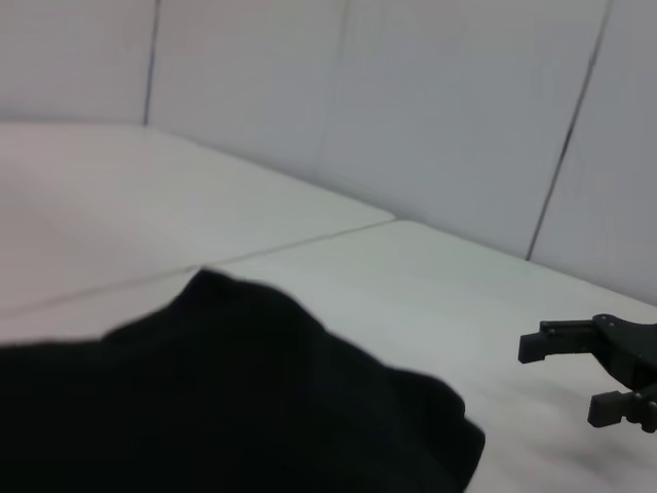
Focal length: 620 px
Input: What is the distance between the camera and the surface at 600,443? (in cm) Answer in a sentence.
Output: Along the camera's viewing axis, the surface at 600,443 is 44.8 centimetres out.
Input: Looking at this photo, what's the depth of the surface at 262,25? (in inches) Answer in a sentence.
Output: Measured from the camera, the surface at 262,25 is 39.8 inches away.
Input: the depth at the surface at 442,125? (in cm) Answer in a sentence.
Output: Relative to the camera, the surface at 442,125 sits at a depth of 91.5 centimetres.
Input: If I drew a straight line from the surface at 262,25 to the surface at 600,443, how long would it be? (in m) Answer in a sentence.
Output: The real-world distance between the surface at 262,25 and the surface at 600,443 is approximately 0.807 metres.
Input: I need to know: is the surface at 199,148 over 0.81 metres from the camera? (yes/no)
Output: Yes
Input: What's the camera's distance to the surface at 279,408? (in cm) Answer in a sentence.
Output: The camera sees the surface at 279,408 at a depth of 38.9 centimetres.
